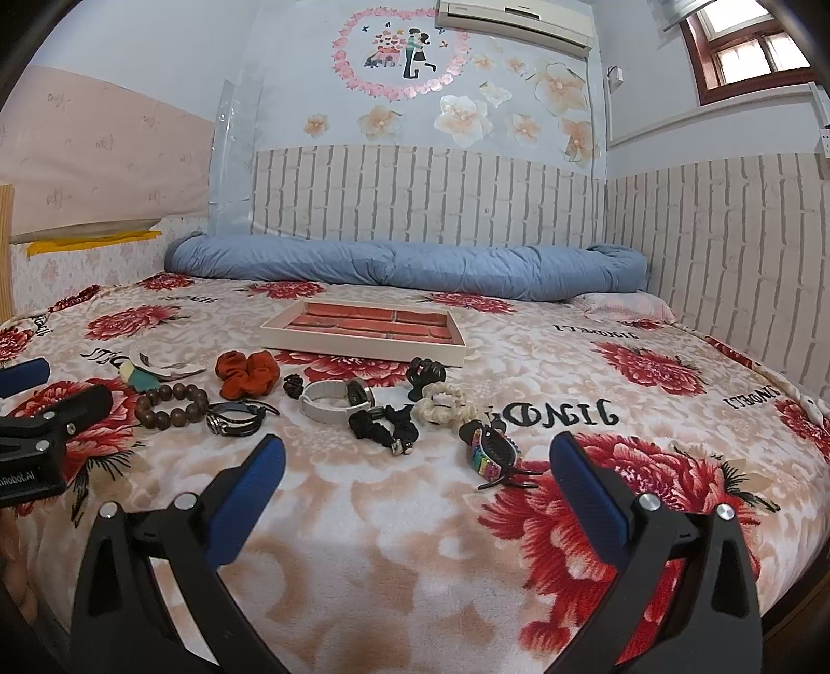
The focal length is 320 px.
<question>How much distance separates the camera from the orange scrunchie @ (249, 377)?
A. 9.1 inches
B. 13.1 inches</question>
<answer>B</answer>
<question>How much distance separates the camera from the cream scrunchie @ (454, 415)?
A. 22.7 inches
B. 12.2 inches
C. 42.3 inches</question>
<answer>B</answer>
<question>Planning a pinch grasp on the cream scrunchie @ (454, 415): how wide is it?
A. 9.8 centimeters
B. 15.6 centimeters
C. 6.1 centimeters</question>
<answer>C</answer>
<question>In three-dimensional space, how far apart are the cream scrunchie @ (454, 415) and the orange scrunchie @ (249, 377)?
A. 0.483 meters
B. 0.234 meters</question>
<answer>B</answer>
